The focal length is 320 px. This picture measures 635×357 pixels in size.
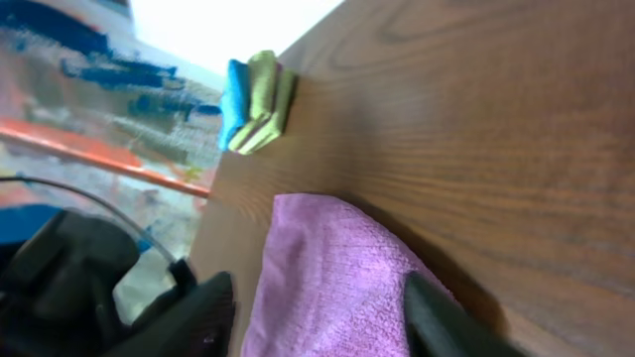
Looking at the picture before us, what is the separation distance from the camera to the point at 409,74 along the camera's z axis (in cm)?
27.2

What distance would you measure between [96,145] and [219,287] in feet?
3.94

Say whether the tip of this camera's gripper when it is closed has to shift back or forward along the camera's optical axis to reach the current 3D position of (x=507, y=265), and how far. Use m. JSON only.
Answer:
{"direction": "forward", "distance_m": 0.060}

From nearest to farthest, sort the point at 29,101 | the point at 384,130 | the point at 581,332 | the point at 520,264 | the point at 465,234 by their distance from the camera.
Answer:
1. the point at 581,332
2. the point at 520,264
3. the point at 465,234
4. the point at 384,130
5. the point at 29,101

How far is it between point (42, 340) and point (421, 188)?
299mm

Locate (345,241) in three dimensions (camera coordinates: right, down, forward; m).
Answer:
(0.025, 0.052, 0.258)

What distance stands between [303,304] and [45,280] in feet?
0.66

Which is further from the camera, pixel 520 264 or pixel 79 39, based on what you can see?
pixel 79 39

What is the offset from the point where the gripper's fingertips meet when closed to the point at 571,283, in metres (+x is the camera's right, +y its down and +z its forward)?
(0.106, 0.009, 0.036)

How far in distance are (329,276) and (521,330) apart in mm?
156

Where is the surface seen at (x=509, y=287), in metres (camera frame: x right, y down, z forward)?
(0.092, 0.052, 0.151)

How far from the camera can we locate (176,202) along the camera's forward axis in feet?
3.81

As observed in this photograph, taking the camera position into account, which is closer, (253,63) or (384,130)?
(384,130)

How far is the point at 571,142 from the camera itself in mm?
147

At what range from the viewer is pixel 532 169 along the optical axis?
0.16m

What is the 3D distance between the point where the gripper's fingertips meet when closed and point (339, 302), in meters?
0.17

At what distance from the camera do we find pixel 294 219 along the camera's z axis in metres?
0.36

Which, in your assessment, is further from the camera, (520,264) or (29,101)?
(29,101)

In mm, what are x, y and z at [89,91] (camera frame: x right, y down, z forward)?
(-729, -277, 1034)

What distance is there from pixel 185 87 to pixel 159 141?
21.2cm

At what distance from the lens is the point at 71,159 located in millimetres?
1028

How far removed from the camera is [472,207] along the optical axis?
0.18 meters

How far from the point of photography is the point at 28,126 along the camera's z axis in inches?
38.47

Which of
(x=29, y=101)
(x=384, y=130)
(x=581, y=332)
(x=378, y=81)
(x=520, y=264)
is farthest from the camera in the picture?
(x=29, y=101)

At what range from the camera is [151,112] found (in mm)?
1110

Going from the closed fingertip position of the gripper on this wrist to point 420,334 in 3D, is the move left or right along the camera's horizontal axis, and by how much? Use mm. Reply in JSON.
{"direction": "right", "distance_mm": 27}

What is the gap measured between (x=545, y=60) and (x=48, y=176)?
4.190ft
